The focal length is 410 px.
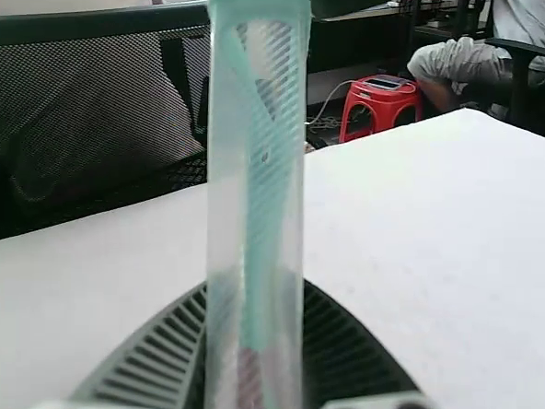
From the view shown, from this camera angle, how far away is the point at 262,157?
13.6 cm

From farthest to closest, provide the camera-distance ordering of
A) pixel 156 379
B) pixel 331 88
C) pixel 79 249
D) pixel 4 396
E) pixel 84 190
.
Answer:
1. pixel 331 88
2. pixel 84 190
3. pixel 79 249
4. pixel 4 396
5. pixel 156 379

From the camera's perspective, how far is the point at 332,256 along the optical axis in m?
0.433

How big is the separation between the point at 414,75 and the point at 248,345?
5.806 feet

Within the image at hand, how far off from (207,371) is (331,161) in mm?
512

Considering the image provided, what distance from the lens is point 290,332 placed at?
0.424 feet

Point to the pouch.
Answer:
(257,209)

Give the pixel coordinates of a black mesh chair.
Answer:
(82, 117)

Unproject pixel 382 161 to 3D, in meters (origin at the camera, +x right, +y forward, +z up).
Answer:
(0.161, 0.612, 0.063)

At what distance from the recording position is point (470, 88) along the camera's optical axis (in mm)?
1567

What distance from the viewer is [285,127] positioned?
13.8 cm

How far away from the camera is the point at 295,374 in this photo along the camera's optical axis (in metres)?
0.126

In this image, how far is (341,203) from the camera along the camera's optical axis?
1.707ft

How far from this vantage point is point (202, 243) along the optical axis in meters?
0.455

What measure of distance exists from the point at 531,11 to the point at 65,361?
5.258ft

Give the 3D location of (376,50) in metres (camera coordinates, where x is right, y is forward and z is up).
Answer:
(0.512, 2.061, 0.763)

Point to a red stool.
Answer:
(380, 93)

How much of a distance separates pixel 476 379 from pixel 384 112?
5.097ft

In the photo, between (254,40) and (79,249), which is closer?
(254,40)

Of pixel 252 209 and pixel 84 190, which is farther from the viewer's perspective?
pixel 84 190
